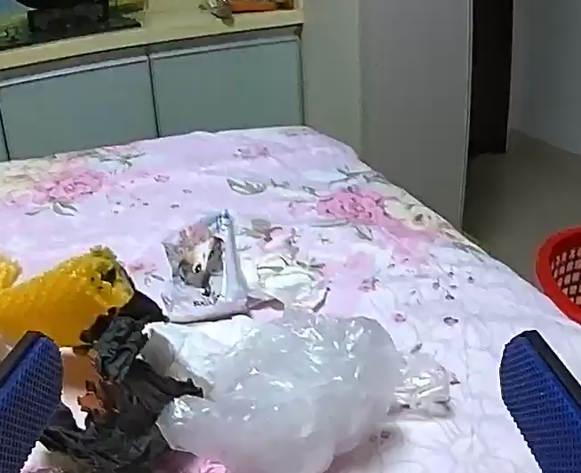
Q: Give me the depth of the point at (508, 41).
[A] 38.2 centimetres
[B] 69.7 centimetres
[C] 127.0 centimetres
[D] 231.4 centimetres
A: D
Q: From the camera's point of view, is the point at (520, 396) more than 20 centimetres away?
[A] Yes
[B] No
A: B
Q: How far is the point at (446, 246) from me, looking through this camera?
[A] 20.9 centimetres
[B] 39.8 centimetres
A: B
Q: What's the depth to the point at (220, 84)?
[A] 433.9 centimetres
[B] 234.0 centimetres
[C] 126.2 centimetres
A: C
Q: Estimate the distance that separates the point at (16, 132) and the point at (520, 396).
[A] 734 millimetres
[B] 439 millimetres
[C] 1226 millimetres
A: C
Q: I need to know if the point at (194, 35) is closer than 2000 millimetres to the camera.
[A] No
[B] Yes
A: B
